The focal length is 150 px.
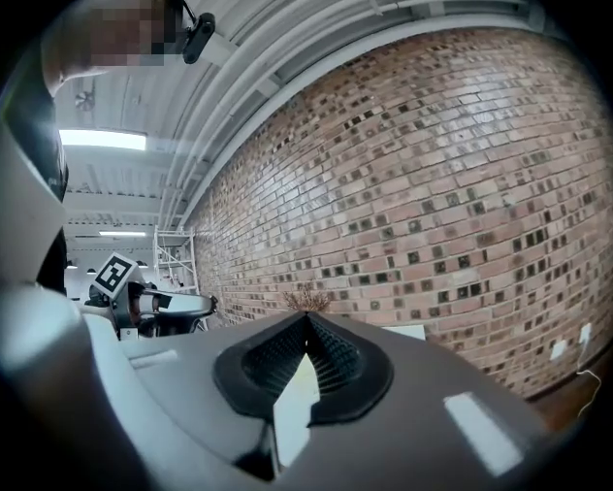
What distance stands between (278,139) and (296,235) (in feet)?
2.440

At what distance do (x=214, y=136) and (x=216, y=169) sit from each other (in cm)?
48.9

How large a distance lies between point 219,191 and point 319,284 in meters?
1.545

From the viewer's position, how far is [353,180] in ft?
2.093

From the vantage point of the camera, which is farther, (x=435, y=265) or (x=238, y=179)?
(x=238, y=179)

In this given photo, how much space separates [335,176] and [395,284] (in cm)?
58.1

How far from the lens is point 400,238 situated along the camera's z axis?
1.753 ft

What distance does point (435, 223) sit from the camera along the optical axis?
450 mm

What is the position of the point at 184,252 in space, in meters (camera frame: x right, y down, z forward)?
(-2.630, 0.170, 2.645)

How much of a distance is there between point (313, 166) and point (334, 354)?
85.6 cm

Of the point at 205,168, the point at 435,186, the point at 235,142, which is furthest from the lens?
the point at 205,168

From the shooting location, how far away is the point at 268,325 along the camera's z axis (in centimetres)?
8.4

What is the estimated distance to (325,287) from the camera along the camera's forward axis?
0.742m

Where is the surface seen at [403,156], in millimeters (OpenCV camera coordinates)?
(413, -378, 501)

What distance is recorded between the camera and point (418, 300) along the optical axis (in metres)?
0.490

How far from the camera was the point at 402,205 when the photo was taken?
524 mm

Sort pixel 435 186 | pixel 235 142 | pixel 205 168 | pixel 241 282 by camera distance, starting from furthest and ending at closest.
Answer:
pixel 205 168 → pixel 235 142 → pixel 241 282 → pixel 435 186

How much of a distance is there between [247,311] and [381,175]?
1.378 m

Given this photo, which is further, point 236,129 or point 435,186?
point 236,129

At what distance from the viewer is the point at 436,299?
0.446 meters

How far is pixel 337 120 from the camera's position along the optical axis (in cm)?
66.5

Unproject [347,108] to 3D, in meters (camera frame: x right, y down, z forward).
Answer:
(0.231, -0.769, 0.621)

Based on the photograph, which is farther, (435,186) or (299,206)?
(299,206)
